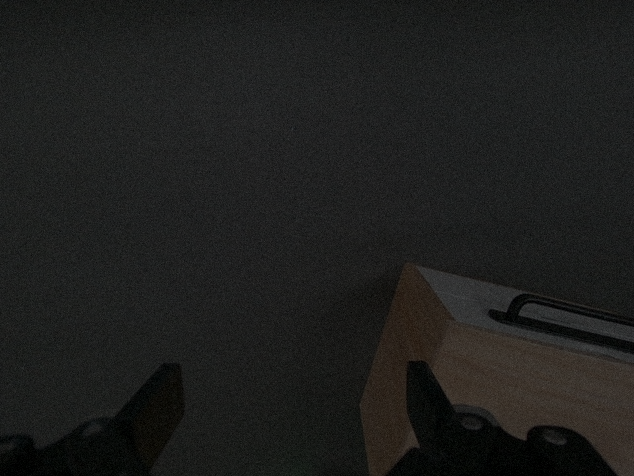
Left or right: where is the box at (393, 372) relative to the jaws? right
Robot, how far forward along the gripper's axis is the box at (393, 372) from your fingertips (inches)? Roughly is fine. 12 in
